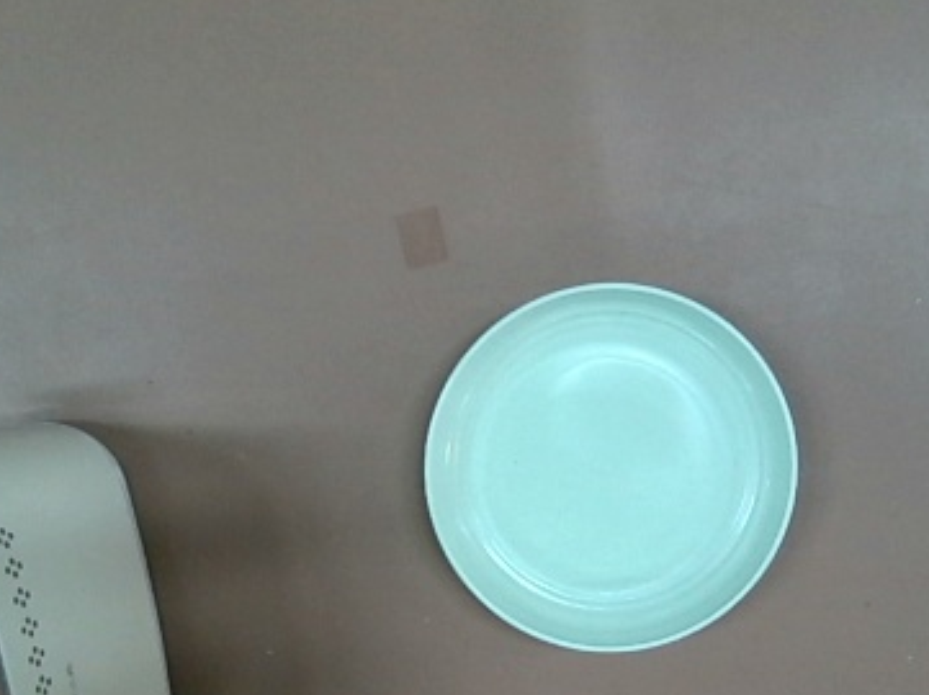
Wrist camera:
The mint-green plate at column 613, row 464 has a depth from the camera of 21.6 inches.
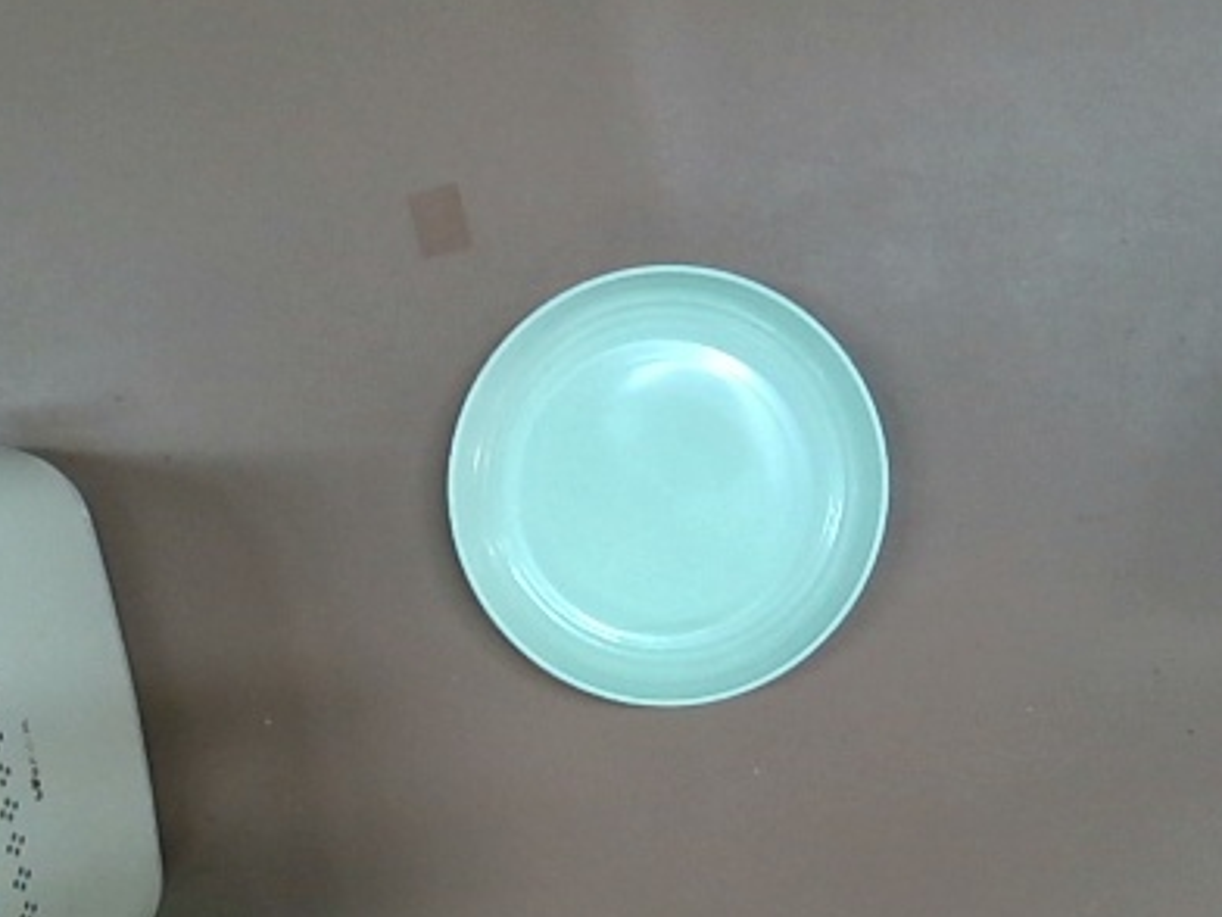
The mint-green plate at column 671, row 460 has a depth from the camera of 22.1 inches.
